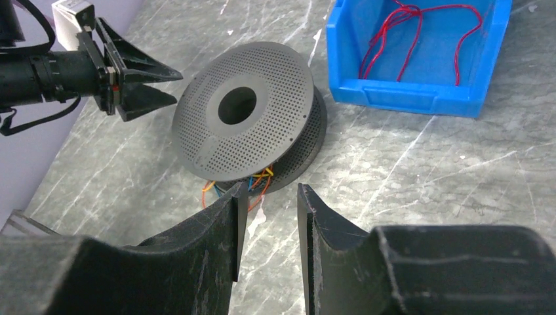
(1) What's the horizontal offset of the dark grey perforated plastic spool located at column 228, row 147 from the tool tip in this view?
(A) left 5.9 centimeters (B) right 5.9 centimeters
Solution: (A)
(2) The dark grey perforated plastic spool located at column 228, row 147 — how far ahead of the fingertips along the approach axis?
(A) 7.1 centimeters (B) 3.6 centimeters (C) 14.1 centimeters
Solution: (C)
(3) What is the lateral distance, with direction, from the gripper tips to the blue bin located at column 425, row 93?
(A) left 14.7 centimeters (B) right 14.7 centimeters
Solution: (B)
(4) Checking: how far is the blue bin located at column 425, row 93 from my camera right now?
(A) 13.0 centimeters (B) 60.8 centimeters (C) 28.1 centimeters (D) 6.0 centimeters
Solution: (C)
